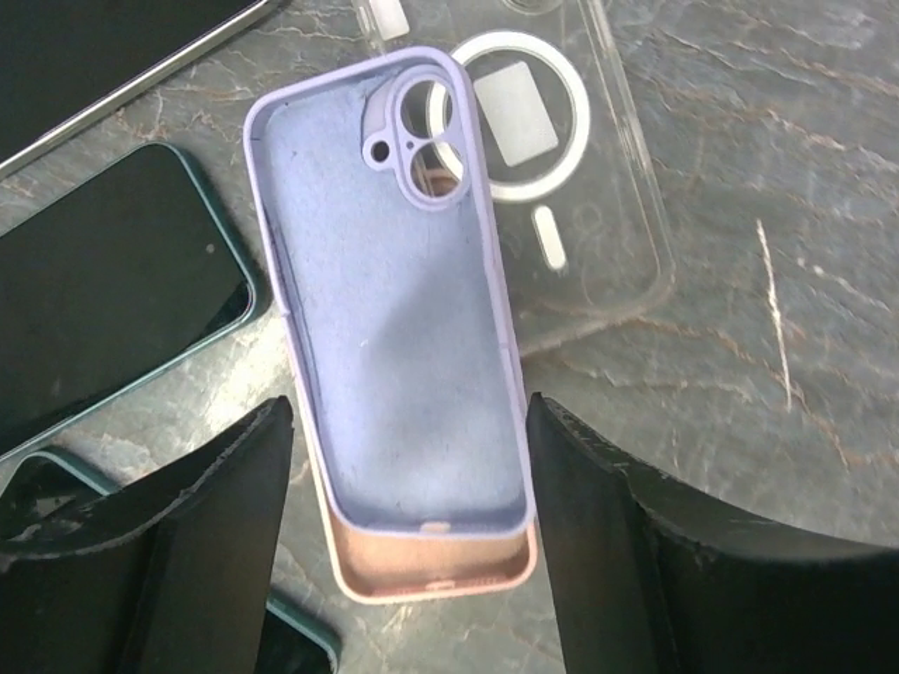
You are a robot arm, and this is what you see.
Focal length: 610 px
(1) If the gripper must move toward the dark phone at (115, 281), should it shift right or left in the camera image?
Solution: left
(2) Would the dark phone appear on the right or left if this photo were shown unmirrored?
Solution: left
